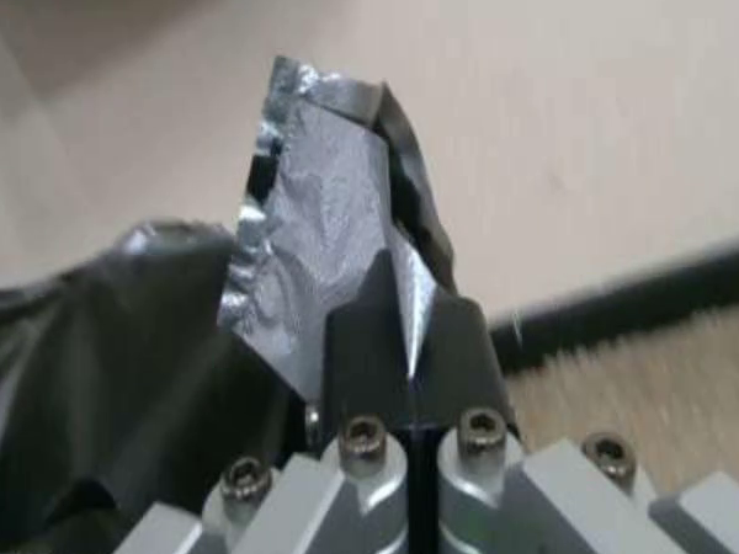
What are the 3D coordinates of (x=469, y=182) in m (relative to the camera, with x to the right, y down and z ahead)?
(0.090, -0.064, 0.540)

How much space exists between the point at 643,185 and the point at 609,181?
33 mm

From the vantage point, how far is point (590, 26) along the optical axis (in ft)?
1.583

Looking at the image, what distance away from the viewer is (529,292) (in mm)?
597

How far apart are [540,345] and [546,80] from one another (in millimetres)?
221

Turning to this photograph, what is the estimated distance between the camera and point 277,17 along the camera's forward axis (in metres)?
0.462

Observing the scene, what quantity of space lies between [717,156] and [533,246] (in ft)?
0.561

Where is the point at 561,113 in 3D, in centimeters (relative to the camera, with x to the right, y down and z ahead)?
(16.5, -10.6, 51.5)

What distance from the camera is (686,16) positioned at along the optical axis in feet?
1.584

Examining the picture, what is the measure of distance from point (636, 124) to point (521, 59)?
11.8cm

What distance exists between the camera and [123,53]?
465mm

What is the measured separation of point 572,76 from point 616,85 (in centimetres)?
4.0

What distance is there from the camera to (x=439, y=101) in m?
0.503

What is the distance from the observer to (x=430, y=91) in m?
0.499

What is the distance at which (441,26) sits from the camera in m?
0.475

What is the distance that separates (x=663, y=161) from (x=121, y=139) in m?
0.477

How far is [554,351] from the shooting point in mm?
635

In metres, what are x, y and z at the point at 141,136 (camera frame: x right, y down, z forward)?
(-0.193, -0.090, 0.497)
